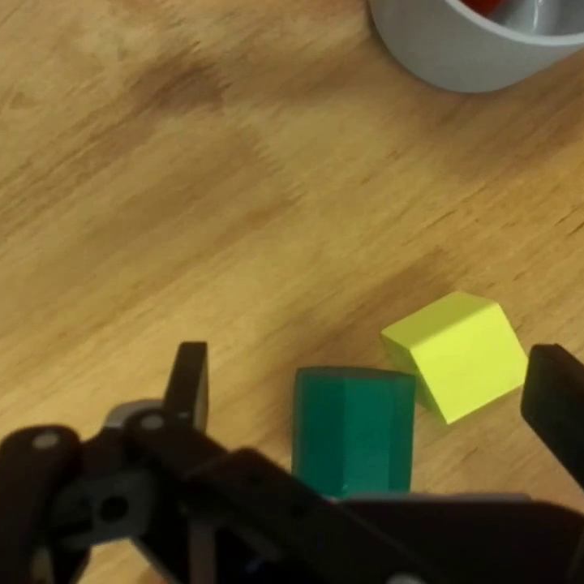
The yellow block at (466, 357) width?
3.5 centimetres.
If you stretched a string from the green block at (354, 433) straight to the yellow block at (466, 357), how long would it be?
4.5 centimetres.
